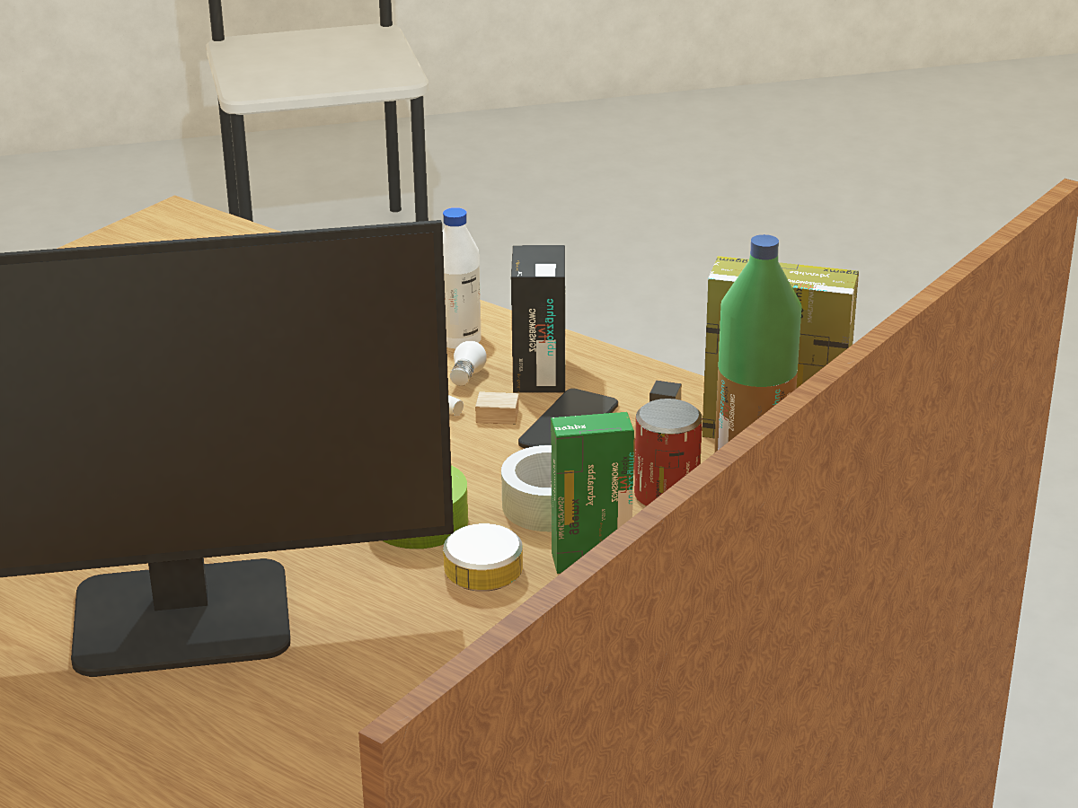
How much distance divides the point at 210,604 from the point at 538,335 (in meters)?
0.576

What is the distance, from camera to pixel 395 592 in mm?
2051

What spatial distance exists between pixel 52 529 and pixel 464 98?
132.56 inches

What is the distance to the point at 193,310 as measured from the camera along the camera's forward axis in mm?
1834

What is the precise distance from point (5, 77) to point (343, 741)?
3.402 meters

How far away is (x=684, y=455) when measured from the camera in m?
2.141

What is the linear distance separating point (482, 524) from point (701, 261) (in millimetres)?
2349

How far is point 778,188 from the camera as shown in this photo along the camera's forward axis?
471.3 centimetres

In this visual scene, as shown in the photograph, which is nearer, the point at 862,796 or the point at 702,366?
the point at 862,796

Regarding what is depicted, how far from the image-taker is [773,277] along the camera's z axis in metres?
2.074

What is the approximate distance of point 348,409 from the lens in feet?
6.281

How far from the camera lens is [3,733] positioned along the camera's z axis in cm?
185.6

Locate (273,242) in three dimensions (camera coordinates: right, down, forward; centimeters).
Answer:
(-24.9, -15.1, 181.3)

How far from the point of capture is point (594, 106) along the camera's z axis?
5.192 m

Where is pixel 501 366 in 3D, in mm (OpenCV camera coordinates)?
(-48, -48, 2476)

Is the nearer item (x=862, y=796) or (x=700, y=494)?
(x=700, y=494)

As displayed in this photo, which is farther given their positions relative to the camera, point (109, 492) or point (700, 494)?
point (109, 492)
